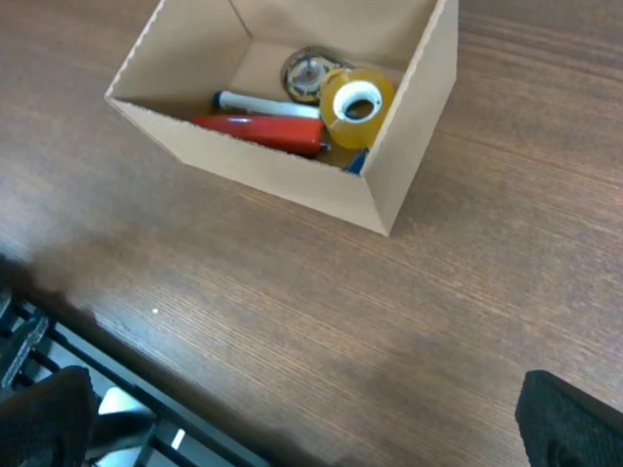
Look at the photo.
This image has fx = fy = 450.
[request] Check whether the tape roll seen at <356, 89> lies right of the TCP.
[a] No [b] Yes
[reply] b
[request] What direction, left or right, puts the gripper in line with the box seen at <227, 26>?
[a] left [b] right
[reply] a
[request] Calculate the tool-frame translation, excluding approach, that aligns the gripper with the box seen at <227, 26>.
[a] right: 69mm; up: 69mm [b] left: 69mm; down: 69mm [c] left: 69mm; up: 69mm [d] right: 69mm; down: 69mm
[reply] c
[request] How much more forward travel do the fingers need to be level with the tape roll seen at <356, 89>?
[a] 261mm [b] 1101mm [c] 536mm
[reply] a
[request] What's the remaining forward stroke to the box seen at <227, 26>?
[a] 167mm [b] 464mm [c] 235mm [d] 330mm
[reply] d
